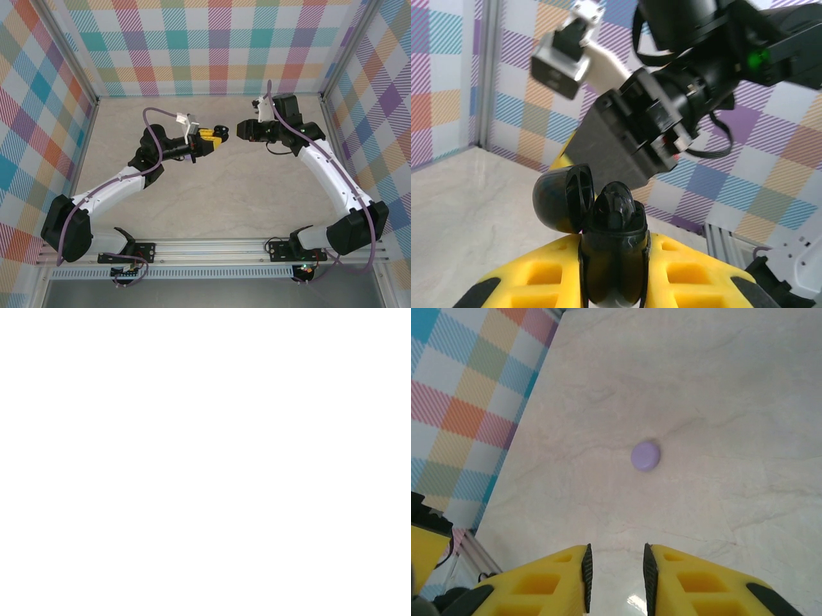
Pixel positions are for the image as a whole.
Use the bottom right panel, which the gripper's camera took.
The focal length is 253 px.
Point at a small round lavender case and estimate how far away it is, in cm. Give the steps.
Position in the image: (644, 456)
Opposite edges: (645, 440), (645, 471)
Apparent size = 471 − 440 = 31 px
Actual size ≈ 5.2 cm
Depth = focal length × actual size / apparent size = 253 × 5.2 / 31 = 42.4 cm
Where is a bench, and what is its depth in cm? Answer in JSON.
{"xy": [719, 404], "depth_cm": 37.6}
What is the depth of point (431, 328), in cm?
58.2
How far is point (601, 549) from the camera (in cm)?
43.6
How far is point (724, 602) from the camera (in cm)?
5.6
